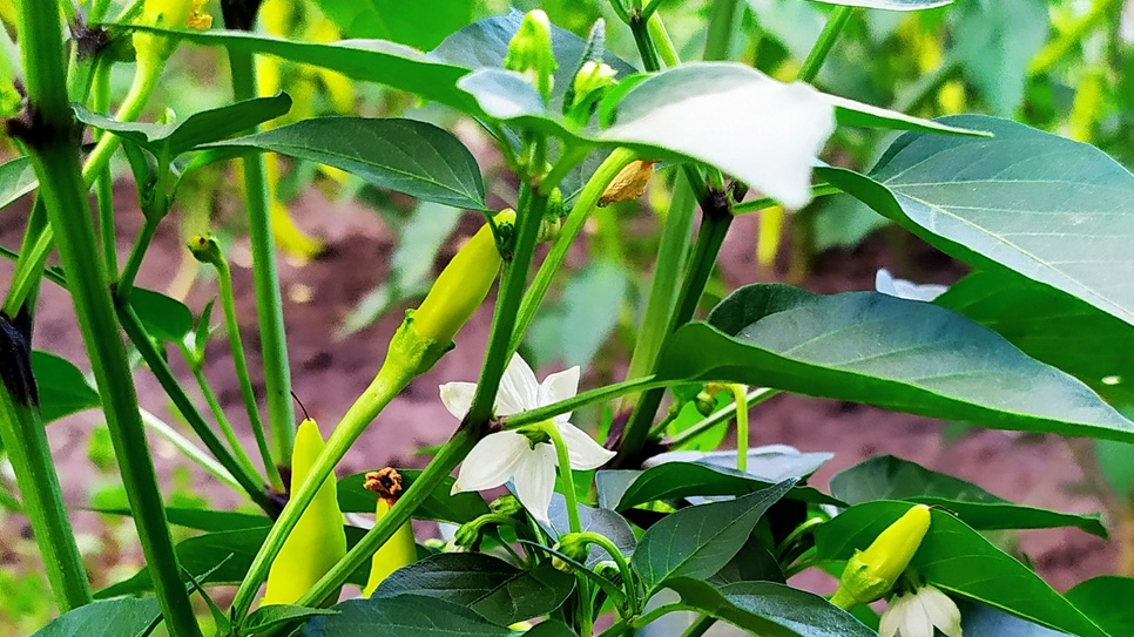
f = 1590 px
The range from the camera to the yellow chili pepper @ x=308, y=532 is 24.3 cm.
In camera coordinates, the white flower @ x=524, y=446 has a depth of 24.4 cm.
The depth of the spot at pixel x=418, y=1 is 31.8 cm.
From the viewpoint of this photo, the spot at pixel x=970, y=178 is 22.4 cm away.
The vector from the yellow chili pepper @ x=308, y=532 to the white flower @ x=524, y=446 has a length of 3.6 cm.
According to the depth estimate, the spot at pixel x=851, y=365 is 20.6 cm from the camera.
